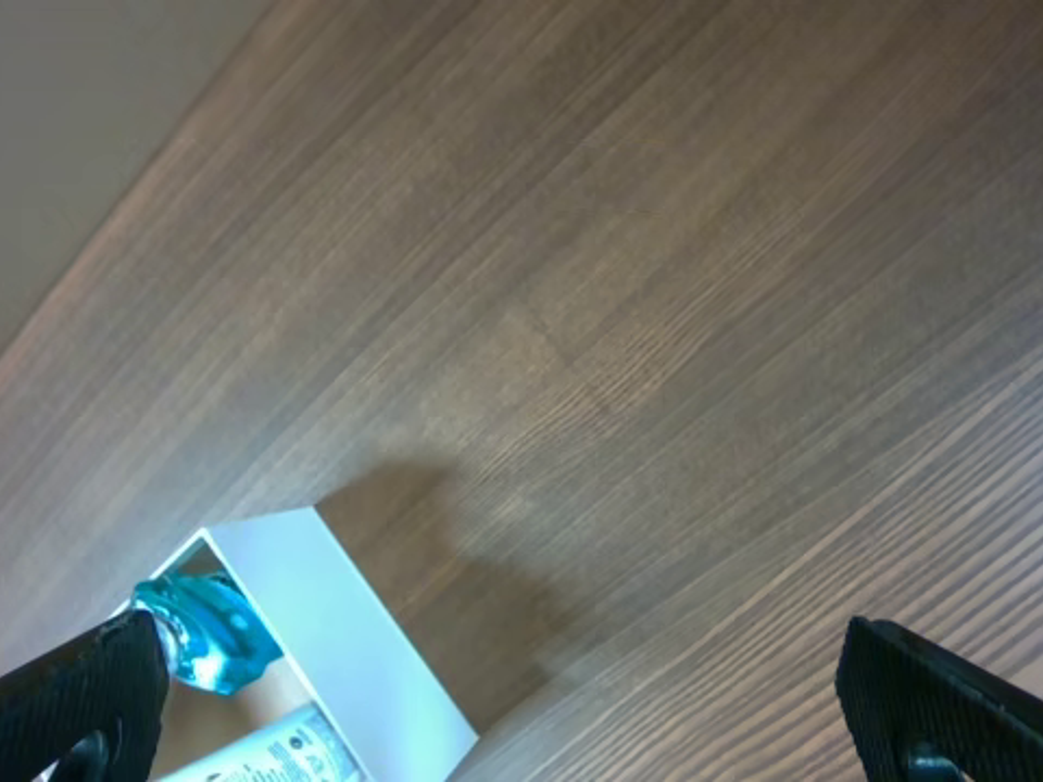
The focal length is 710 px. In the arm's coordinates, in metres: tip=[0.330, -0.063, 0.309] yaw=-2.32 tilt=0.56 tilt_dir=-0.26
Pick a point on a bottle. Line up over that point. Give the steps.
Bottle: at (214, 637)
Going straight down, the gripper lands at: (680, 482)
Gap right in the image ≈ -0.215 m
Gap up in the image ≈ -0.073 m
Image right, in the arm's axes = (cos(yaw), sin(yaw)) = (cos(-2.32), sin(-2.32)) = (-0.681, -0.732)
Image up, in the arm's axes = (-sin(yaw), cos(yaw)) = (0.732, -0.681)
Move = gap right × image right + gap up × image up = -0.215 × (-0.681, -0.732) + (-0.073) × (0.732, -0.681) = (0.093, 0.207) m
Goal = tip + move = (0.330, -0.063) + (0.093, 0.207) = (0.423, 0.144) m
Length of the move = √(0.093² + 0.207²) = 0.227 m
Lined up before moving (within 0.02 m)? 0.227 ≥ 0.02, so no
